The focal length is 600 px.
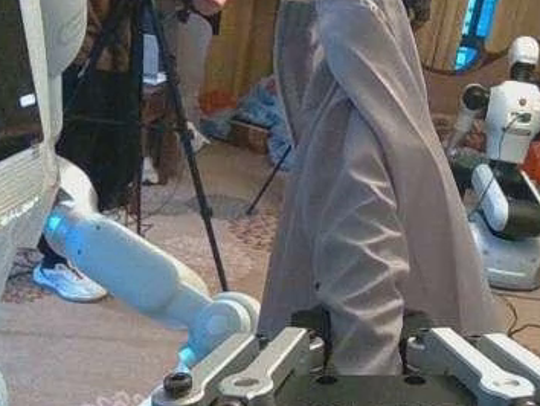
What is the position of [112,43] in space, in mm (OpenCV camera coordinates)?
(-473, -483, 1844)

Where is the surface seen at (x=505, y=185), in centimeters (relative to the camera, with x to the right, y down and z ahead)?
(111.1, -8.1, 272.1)

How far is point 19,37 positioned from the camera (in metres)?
0.416

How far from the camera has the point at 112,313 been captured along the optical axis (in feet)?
6.952

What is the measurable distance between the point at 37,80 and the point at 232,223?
101.94 inches

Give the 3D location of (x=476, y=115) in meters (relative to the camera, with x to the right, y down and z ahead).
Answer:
(1.022, -0.433, 2.861)

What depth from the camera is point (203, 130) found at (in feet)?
14.630

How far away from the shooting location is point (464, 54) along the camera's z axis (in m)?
4.881

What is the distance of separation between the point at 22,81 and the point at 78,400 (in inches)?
57.68

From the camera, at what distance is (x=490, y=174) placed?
2.735 metres

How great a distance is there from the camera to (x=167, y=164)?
3.398 meters

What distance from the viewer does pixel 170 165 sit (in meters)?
3.414

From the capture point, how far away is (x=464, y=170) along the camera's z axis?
9.436 feet

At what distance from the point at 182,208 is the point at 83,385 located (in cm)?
143.8

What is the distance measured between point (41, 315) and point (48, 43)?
170.2 centimetres

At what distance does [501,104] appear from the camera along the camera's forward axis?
274.3cm

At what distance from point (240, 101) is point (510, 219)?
2607 mm
